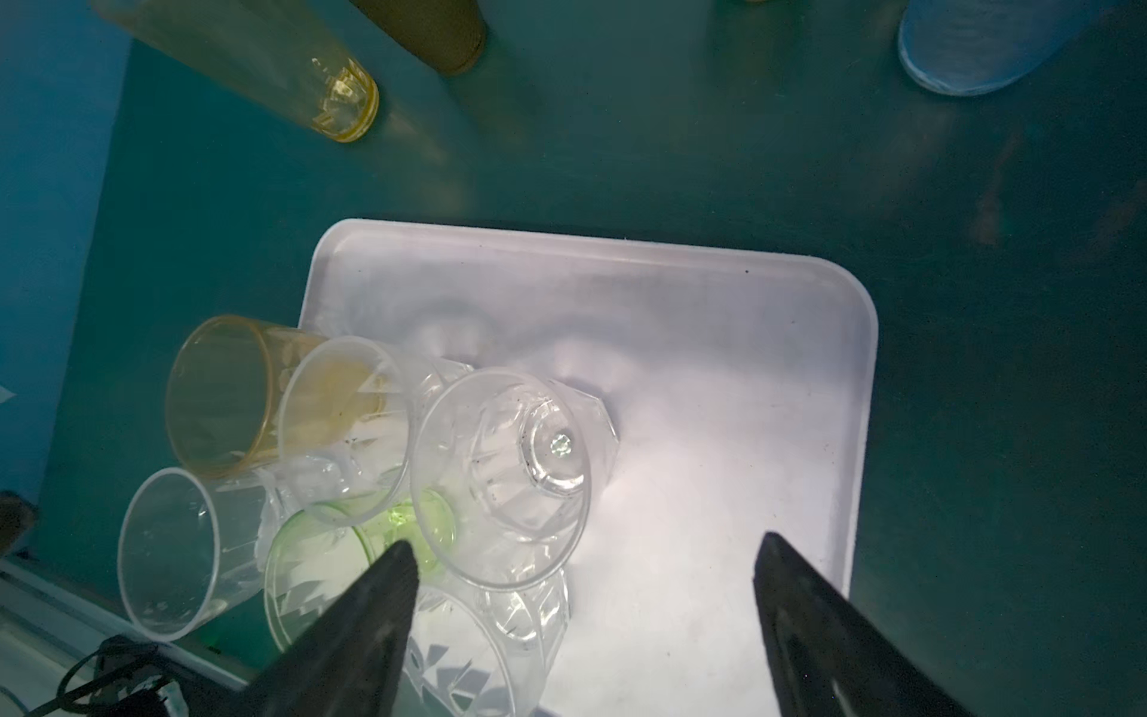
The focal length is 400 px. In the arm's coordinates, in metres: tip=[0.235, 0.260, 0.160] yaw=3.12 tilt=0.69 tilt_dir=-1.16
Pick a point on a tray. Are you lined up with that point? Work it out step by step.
Tray: pixel (723, 347)
Going straight down, the gripper lands at: (655, 461)
Error right in the picture ≈ 0.041 m
Error up in the picture ≈ 0.061 m
Picture right, in the arm's axes = (cos(yaw), sin(yaw)) = (cos(3.12), sin(3.12)) = (-1.000, 0.022)
Picture up, in the arm's axes = (-sin(yaw), cos(yaw)) = (-0.022, -1.000)
Move = error right · picture right + error up · picture up = 0.041 · (-1.000, 0.022) + 0.061 · (-0.022, -1.000) = (-0.042, -0.060) m
Goal = tip + move = (0.235, 0.260) + (-0.042, -0.060) = (0.193, 0.200) m
Length of the move = √((-0.042)² + (-0.060)²) = 0.073 m
Lined up (within 0.02 m)? 0.073 ≥ 0.02, so no
